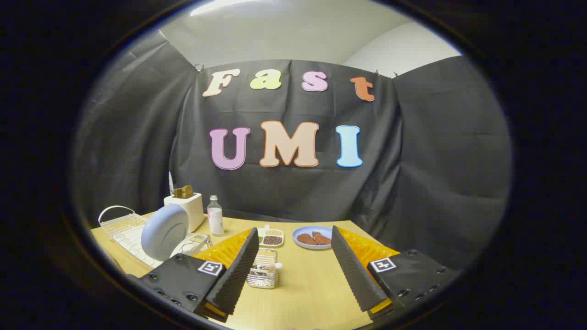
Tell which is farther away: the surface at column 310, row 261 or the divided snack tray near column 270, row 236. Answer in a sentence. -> Between the divided snack tray near column 270, row 236 and the surface at column 310, row 261, the one that lies farther from the camera is the divided snack tray near column 270, row 236.
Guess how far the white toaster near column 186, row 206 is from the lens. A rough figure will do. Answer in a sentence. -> From the lens, the white toaster near column 186, row 206 is about 0.47 m away.
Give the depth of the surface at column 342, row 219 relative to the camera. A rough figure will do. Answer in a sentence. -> The camera depth at the surface at column 342, row 219 is 0.88 m.
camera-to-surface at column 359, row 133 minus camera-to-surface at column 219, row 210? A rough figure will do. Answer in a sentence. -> The surface at column 359, row 133 is farther from the camera than the surface at column 219, row 210 by 0.39 m.
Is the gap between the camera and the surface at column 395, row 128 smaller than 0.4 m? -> No
